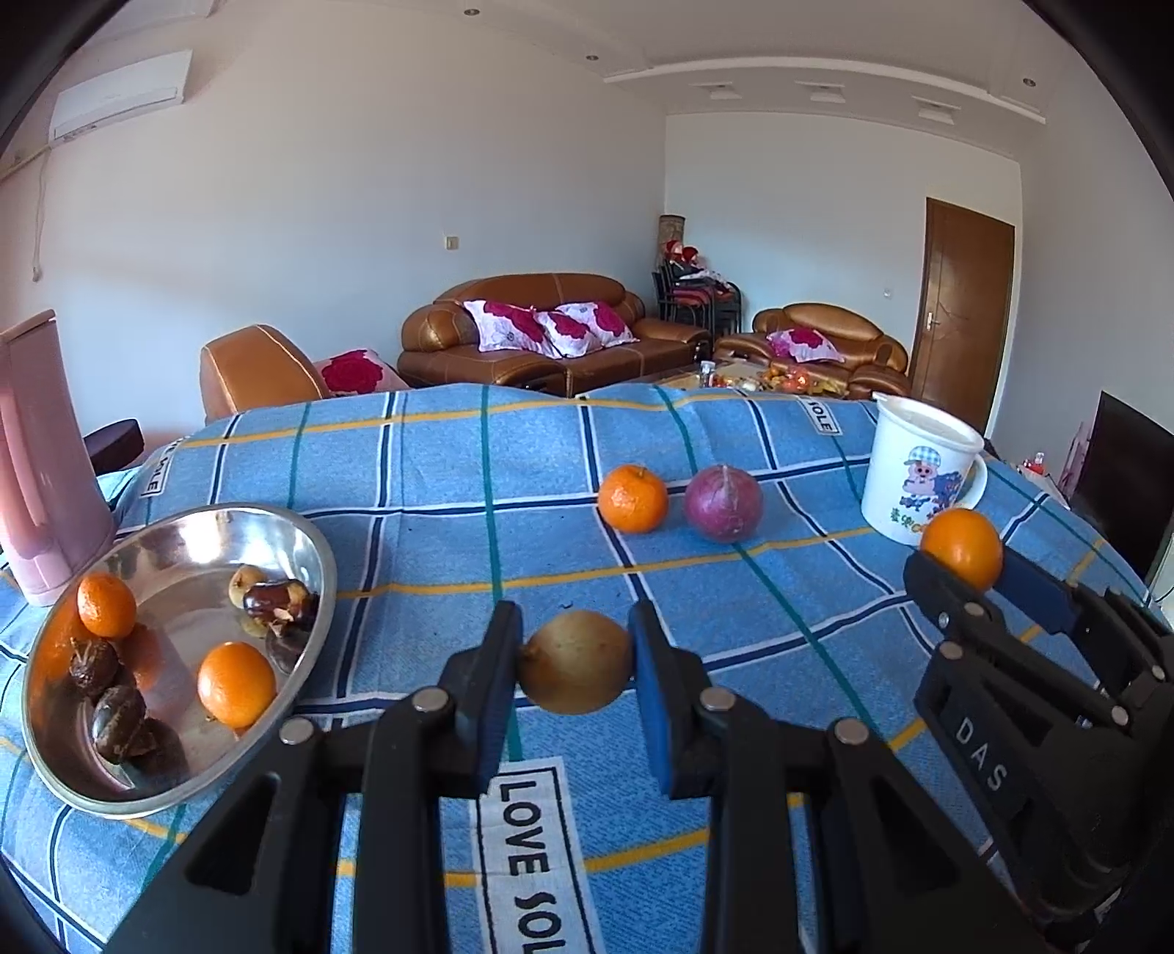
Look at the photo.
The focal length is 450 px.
Question: Which side of the steel bowl at (221,531) do I nudge, right or left, so it ends up closer to the middle of the image?
Answer: left

Question: Would rotating the camera to the right push the steel bowl at (221,531) further from the centre of view?
Answer: yes

Question: With depth measured from the camera, does `depth(the brownish-green round fruit at (577,664)) > depth(the tangerine at (633,498))` hold?
Answer: no

